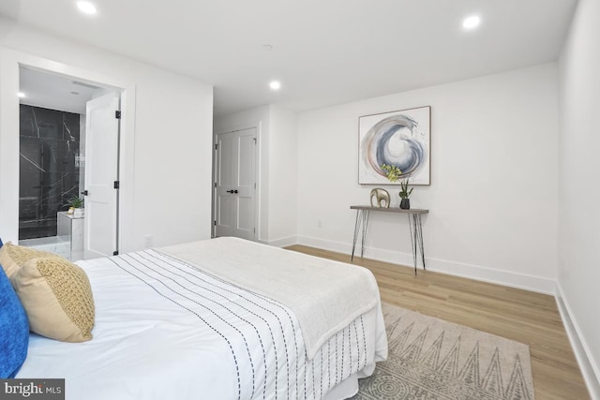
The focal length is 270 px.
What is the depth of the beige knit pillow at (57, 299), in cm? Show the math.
Edges: (57, 256), (57, 340)
Real size ≈ 26.4 cm
Apparent size = 340 − 256 = 84 px
Distance from the camera = focal length × real size / apparent size = 270 × 26.4 / 84 = 84.9 cm
